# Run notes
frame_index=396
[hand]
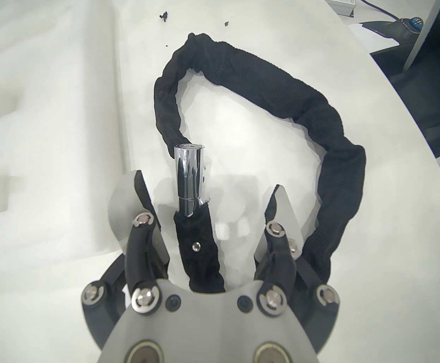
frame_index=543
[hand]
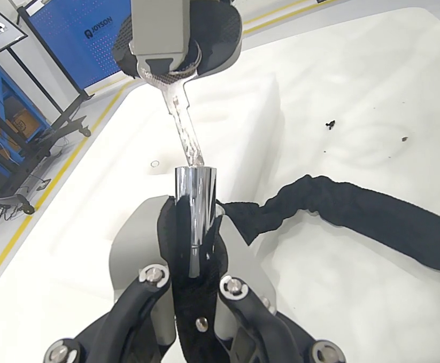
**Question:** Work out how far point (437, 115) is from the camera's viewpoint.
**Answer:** 27.4 centimeters

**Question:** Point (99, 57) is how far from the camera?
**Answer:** 313.4 centimeters

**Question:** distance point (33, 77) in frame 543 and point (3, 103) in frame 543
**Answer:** 41.6 centimeters

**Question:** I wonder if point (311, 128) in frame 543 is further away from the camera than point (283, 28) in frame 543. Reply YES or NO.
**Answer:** NO

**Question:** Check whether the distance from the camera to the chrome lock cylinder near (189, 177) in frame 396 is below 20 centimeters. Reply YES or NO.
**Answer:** YES

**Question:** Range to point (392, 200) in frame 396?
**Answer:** 14.1 centimeters

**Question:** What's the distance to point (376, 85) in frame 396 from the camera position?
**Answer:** 16.4 centimeters

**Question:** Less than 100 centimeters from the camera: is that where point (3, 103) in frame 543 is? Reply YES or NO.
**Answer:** NO

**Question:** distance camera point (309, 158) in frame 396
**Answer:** 15.0 centimeters

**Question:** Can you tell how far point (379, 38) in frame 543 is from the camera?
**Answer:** 43.0 centimeters

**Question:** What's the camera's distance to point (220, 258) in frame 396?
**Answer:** 13.4 centimeters

